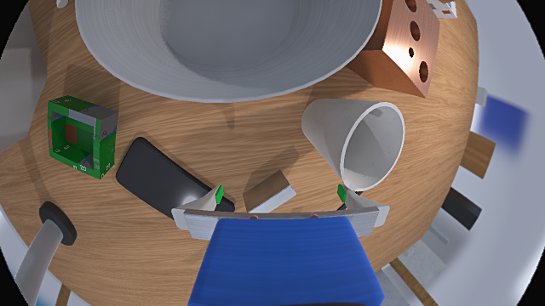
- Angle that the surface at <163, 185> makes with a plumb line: 90°
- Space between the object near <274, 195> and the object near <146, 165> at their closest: 1.6 cm
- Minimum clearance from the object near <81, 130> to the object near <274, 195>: 15.9 cm
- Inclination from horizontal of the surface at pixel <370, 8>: 82°
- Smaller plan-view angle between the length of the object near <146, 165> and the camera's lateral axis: 48°
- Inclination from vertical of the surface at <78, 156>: 0°
